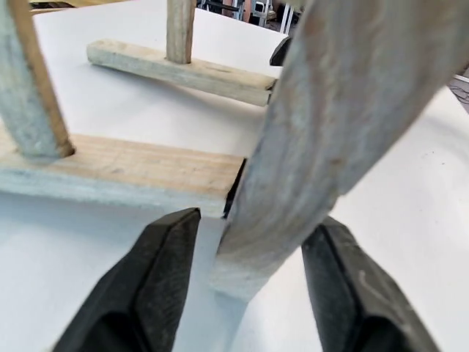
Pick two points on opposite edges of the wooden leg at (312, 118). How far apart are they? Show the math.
True size ~ 3.2 cm
Edge pixels: (275, 86), (369, 168)
Size in pixels = sqrt((369 - 275)**2 + (168 - 86)**2) = 125 px
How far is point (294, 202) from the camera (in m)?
0.065
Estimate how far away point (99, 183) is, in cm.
10.2
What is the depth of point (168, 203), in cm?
10.0
